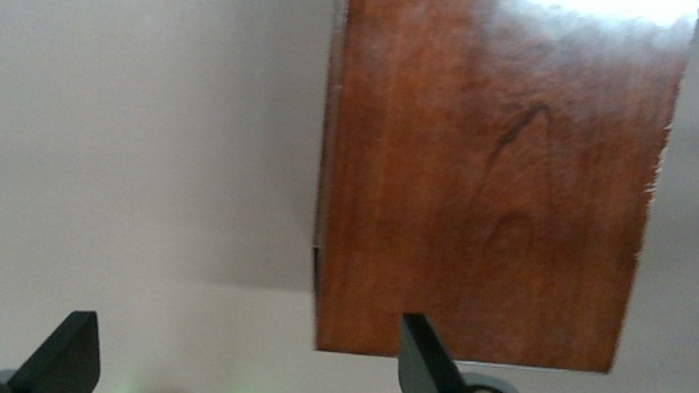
What's the camera depth reading for the box at column 489, row 154 (centimetres)? Just the number.
Answer: 40.2
For alignment with the box at column 489, row 154, how should the TCP move across and up or down in its own frame (centimetres)?
Answer: right by 17.3; up by 3.5
